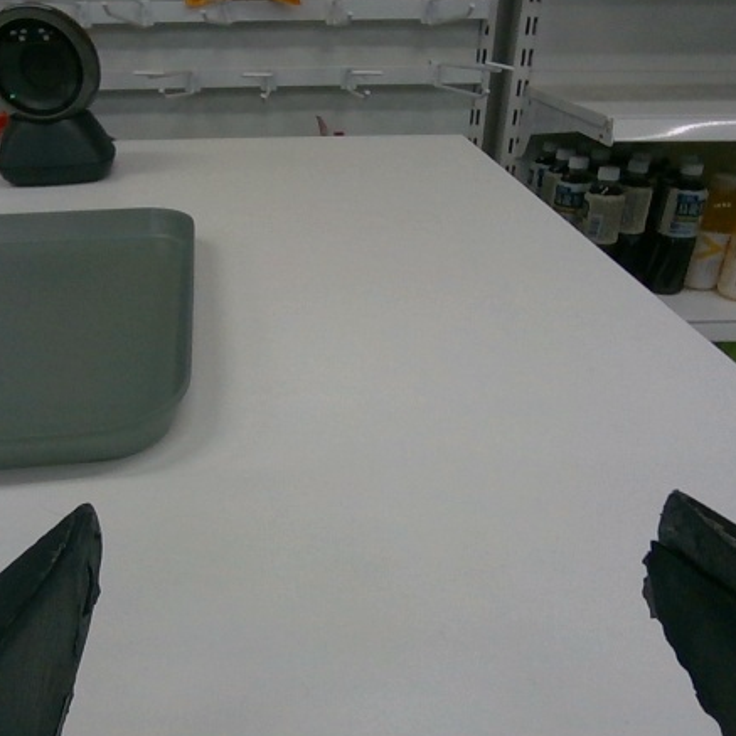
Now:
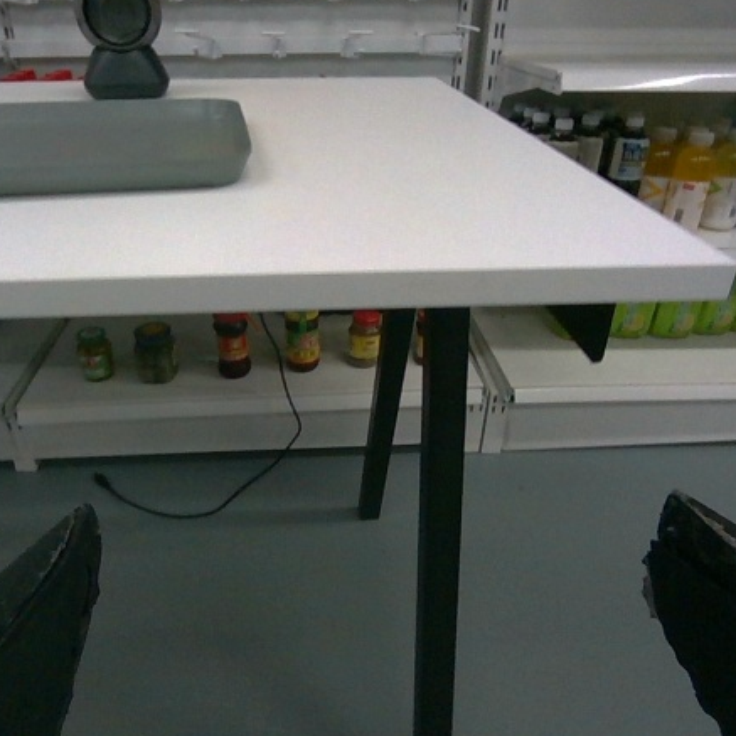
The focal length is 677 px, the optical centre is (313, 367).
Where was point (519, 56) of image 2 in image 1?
[550, 88]
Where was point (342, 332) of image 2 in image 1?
hidden
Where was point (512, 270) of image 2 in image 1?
hidden
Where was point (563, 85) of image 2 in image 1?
[614, 134]
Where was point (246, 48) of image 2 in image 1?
[230, 80]
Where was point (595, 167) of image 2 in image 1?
[643, 224]
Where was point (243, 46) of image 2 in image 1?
[226, 78]
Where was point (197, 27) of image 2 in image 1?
[172, 56]
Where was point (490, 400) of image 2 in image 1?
hidden
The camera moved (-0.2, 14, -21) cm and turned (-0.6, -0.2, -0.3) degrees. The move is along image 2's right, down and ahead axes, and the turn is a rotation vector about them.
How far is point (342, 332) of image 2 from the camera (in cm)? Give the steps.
Match in image 1: hidden, so can't triangulate
Depth ≈ 152.7 cm
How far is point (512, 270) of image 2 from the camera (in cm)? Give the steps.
Match in image 1: hidden, so can't triangulate
Depth ≈ 39.8 cm
